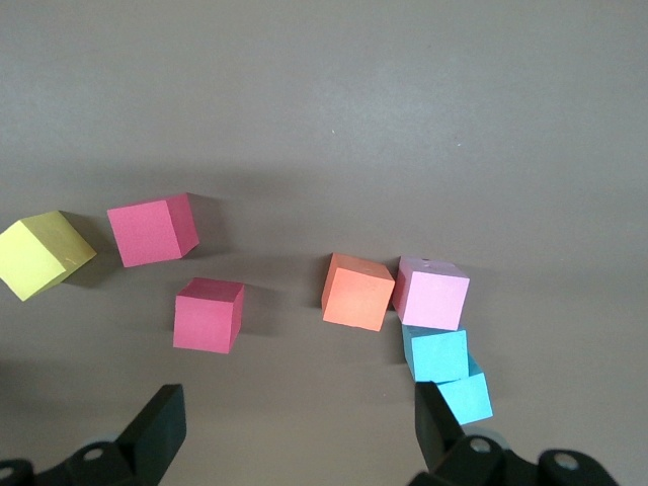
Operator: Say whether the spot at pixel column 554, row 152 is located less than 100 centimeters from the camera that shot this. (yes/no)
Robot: Yes.
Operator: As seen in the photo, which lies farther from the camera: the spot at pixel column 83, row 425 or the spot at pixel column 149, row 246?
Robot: The spot at pixel column 83, row 425.
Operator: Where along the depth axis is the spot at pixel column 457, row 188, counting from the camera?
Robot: 43.4 centimeters.
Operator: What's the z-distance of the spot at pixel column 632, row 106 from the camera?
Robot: 41.4 centimeters.
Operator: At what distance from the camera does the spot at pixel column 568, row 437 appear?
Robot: 51.5 centimeters.
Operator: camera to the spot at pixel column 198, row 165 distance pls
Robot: 42.4 centimeters.
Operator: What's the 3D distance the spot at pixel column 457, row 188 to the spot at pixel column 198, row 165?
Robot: 28.4 centimeters.
